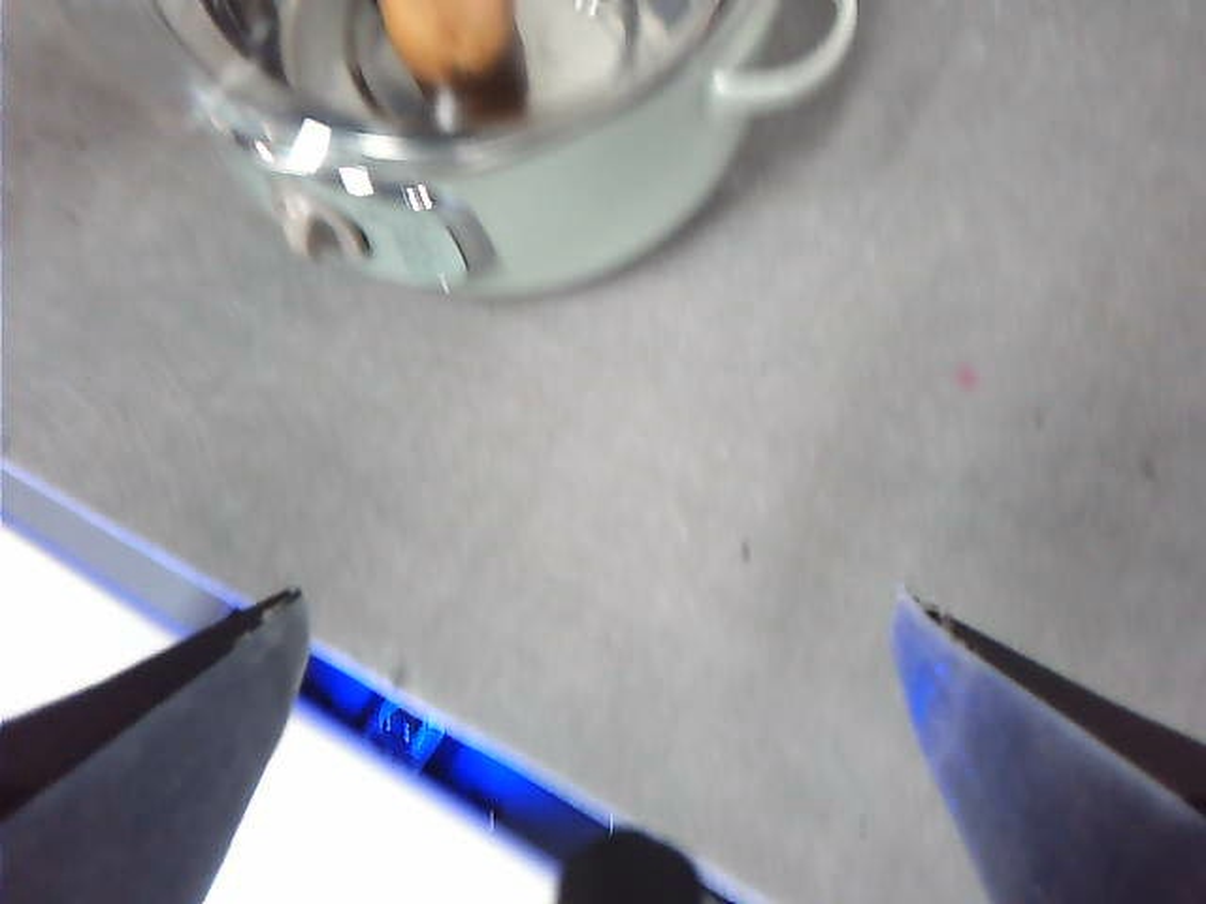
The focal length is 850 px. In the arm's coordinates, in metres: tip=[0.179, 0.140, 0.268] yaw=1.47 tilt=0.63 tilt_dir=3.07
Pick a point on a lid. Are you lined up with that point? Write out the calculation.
Lid: at (407, 80)
Where the gripper would land, going straight down: (623, 669)
Offset right in the image ≈ -0.101 m
Offset up in the image ≈ 0.258 m
Image right, in the arm's axes = (cos(yaw), sin(yaw)) = (cos(1.47), sin(1.47)) = (0.101, 0.995)
Image up, in the arm's axes = (-sin(yaw), cos(yaw)) = (-0.995, 0.101)
Move = offset right · image right + offset up · image up = -0.101 · (0.101, 0.995) + 0.258 · (-0.995, 0.101) = (-0.267, -0.074) m
Goal = tip + move = (0.179, 0.140) + (-0.267, -0.074) = (-0.088, 0.066) m
Distance to move = √((-0.267)² + (-0.074)²) = 0.277 m
Lined up (within 0.02 m)? 0.277 ≥ 0.02, so no
